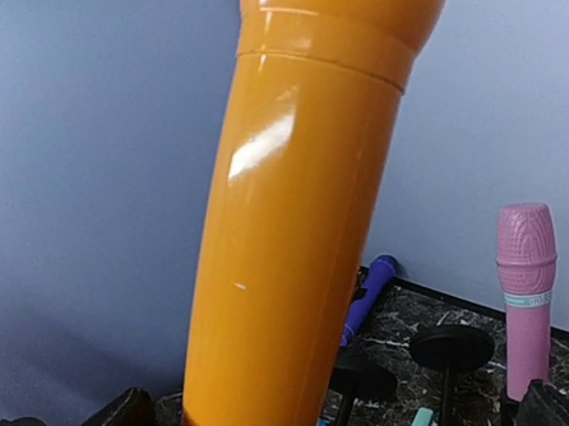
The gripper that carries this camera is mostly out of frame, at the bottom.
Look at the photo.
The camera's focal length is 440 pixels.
Which way should the end effector shift to line up with the microphone at pixel (526, 245), left or right?
right
How much farther forward along the tool axis is the microphone at pixel (526, 245) than the fingertips?
17.0cm
